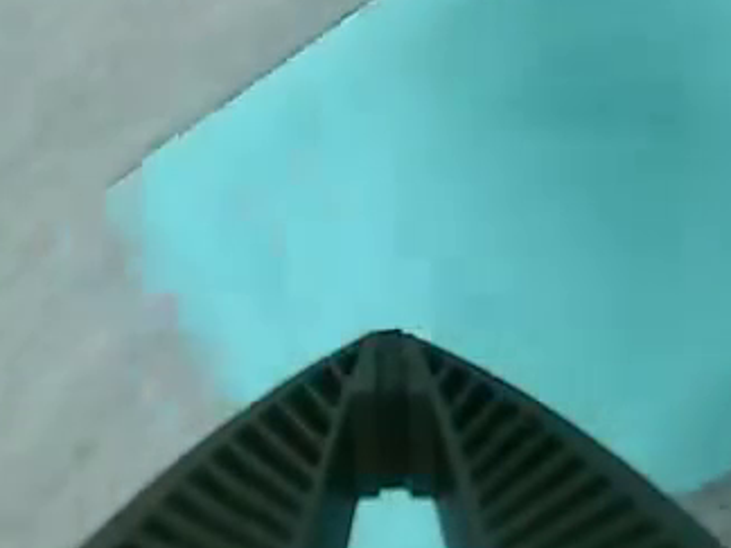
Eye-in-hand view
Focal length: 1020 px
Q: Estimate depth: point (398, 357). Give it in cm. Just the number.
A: 12.9
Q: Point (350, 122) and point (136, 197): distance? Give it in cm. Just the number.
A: 6.5
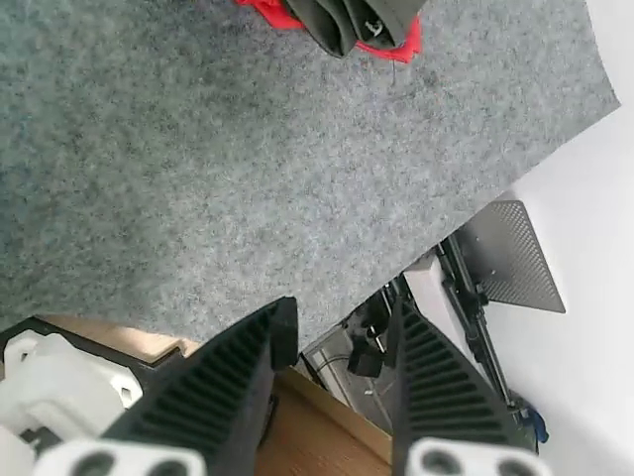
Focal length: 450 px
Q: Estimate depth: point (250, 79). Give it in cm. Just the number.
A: 23.6
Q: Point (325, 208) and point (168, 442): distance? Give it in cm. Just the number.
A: 19.4
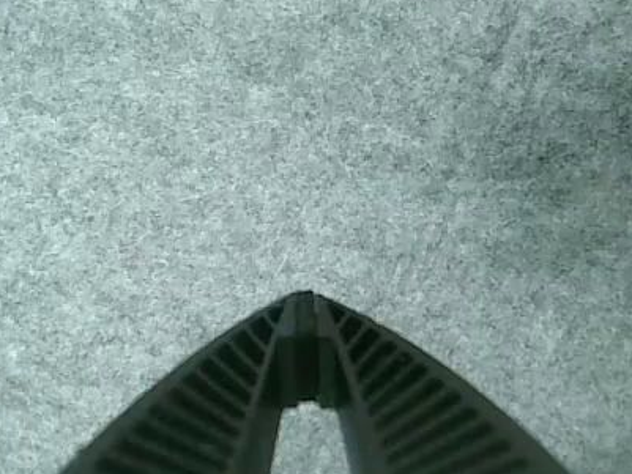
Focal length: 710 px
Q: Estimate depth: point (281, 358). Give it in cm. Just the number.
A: 11.8
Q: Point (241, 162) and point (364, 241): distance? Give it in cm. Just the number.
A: 4.4
